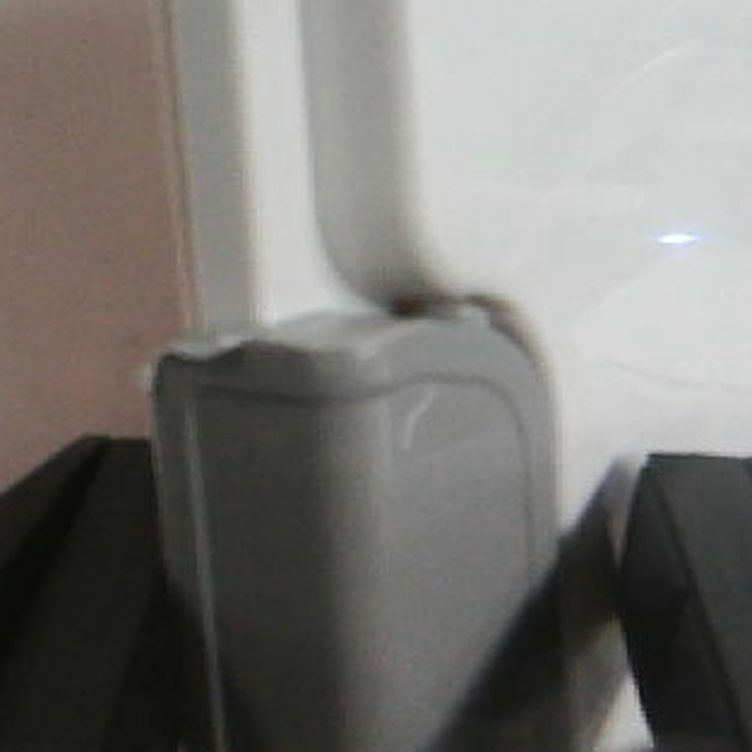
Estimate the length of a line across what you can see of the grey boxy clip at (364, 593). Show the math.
Actual size ≈ 3.0 cm
Opposite edges: (186, 607), (538, 580)
Size in pixels = √((538 − 186)² + (607 − 580)²) = 353 px
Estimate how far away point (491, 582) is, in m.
0.10
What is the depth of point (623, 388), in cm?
12.3
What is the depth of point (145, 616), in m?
0.09
